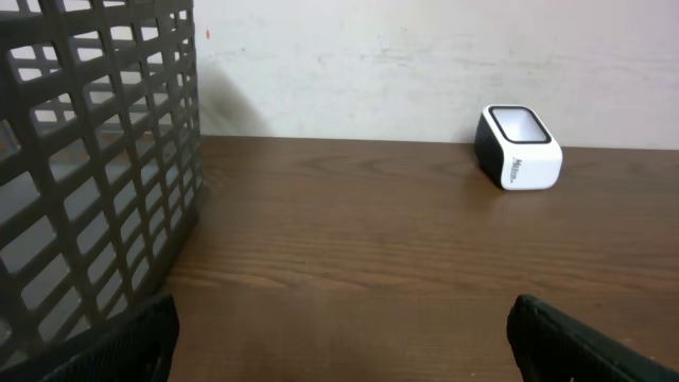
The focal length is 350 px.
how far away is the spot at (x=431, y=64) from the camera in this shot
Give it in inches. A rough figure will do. 22 in
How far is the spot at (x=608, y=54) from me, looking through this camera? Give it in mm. 547 mm
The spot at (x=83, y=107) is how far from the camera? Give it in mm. 172 mm
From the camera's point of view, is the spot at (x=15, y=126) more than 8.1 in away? no
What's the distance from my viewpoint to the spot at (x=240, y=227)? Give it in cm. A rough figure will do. 39 cm
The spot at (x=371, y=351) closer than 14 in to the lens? yes
